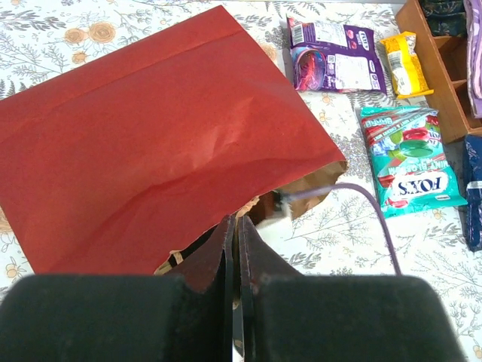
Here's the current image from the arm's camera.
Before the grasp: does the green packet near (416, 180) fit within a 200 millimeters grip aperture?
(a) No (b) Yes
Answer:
(b) Yes
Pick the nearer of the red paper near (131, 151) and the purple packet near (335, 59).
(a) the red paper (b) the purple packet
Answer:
(a) the red paper
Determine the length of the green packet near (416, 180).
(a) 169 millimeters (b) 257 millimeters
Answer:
(a) 169 millimeters
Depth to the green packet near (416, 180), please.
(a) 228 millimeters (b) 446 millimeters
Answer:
(b) 446 millimeters
